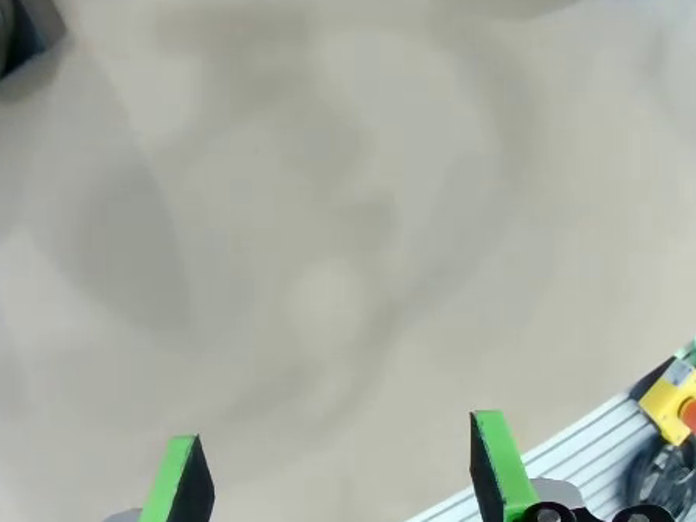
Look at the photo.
Query: I need to know: is the spot at pixel (x=272, y=216) nearer the camera than the spot at pixel (x=581, y=311) is?
Result: yep
Query: am i right that the spot at pixel (x=218, y=407) is further from camera than the spot at pixel (x=586, y=350)
Result: nope
Query: is the camera less than 700 millimetres away from the spot at pixel (x=654, y=27)
Result: yep
Query: How far does the spot at pixel (x=654, y=27) sit from the spot at pixel (x=280, y=403)? (Unit: mm) Use a full sentence.
Result: The direct distance between the spot at pixel (x=280, y=403) and the spot at pixel (x=654, y=27) works out to 365 millimetres.
